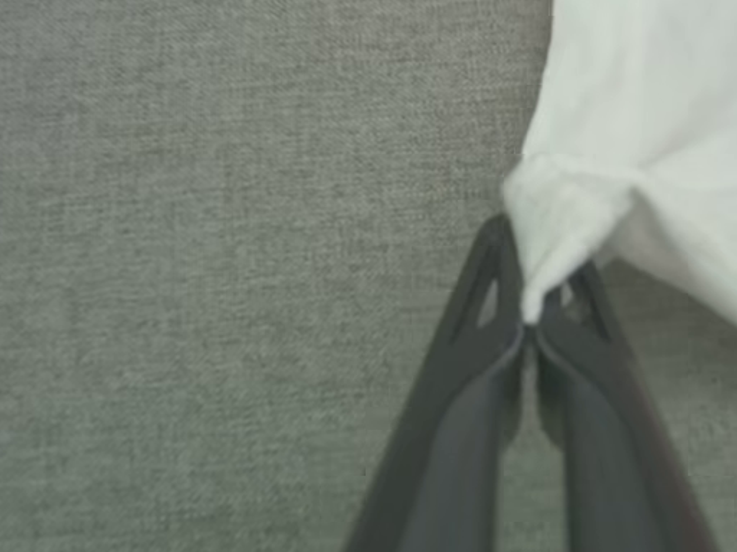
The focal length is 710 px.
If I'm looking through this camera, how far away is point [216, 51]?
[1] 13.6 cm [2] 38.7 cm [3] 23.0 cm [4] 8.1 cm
[1] 13.6 cm
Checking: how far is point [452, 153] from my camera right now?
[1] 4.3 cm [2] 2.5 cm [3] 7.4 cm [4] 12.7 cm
[4] 12.7 cm
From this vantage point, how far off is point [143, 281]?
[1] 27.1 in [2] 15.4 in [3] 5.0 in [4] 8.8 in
[3] 5.0 in
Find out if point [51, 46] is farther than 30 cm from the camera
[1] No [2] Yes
[1] No
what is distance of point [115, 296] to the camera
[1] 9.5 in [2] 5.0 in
[2] 5.0 in
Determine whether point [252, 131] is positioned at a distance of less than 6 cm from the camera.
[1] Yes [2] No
[2] No
